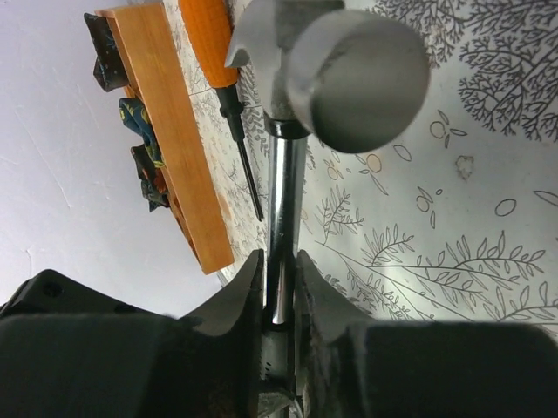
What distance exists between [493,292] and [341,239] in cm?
8.7

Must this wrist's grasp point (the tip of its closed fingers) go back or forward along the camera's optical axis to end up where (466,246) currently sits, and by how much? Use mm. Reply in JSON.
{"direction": "back", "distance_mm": 39}

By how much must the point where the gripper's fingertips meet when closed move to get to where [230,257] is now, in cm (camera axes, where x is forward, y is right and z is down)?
(36.3, -7.6, 4.8)

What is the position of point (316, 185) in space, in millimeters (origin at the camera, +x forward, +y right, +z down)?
(188, 19, -15)

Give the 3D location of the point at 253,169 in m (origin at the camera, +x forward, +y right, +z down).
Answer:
(0.276, -0.023, -0.035)

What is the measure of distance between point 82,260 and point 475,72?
2.428ft

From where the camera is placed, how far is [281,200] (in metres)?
0.100

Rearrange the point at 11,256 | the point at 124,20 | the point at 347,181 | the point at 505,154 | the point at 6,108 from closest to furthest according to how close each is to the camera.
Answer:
the point at 505,154 < the point at 347,181 < the point at 124,20 < the point at 6,108 < the point at 11,256

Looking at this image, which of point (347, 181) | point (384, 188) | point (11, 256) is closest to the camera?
point (384, 188)

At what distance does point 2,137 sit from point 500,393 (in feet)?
2.322

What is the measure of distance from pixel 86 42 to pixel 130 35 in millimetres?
298

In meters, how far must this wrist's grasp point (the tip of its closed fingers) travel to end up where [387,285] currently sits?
0.055

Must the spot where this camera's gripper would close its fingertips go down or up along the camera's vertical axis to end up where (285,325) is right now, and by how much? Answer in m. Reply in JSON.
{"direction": "down", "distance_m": 0.022}

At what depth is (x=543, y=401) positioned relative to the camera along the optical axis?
2.9cm

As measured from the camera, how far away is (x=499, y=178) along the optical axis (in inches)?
3.58

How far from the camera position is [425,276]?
0.442ft

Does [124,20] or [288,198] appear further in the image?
[124,20]

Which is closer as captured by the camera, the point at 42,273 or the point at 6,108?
the point at 42,273

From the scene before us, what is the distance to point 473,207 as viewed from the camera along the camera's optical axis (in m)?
0.102

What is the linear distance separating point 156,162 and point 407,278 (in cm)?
34.4

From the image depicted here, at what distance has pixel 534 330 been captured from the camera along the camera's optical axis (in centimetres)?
3.3

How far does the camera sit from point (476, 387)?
29 mm

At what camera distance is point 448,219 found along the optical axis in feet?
0.369

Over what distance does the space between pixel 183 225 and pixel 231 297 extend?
0.472m

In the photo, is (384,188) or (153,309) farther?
(153,309)

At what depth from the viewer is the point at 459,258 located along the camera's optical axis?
0.115 m

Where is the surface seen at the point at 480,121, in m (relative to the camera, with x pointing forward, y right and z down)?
(0.090, 0.053, -0.024)
